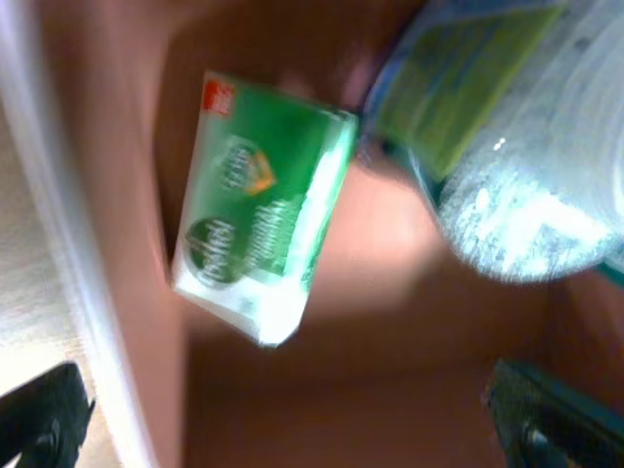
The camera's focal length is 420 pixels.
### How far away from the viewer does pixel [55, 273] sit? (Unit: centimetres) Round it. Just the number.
19

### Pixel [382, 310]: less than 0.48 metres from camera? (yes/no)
Yes

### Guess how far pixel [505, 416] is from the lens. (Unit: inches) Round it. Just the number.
4

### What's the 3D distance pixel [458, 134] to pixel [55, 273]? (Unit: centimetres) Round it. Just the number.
18

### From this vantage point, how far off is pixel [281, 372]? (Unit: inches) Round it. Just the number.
9

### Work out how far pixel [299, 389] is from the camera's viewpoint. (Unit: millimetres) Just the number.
225

